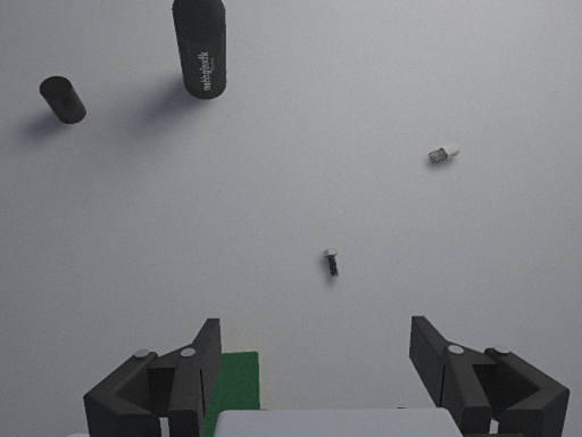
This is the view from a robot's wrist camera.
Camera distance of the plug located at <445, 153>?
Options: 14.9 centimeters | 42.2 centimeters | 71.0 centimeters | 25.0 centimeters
42.2 centimeters

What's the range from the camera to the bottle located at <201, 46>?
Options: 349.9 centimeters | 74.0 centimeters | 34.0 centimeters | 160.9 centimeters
34.0 centimeters

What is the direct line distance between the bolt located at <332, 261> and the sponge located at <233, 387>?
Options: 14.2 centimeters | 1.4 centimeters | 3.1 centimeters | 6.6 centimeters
14.2 centimeters

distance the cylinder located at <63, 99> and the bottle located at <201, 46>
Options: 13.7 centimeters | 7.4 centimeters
13.7 centimeters

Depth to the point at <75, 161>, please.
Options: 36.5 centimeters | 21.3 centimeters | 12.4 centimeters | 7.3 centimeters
36.5 centimeters

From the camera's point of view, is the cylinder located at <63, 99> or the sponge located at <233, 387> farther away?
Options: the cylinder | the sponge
the cylinder

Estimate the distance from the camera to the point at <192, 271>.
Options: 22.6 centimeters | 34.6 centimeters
34.6 centimeters

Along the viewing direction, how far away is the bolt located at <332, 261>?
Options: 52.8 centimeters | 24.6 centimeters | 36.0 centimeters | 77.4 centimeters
36.0 centimeters

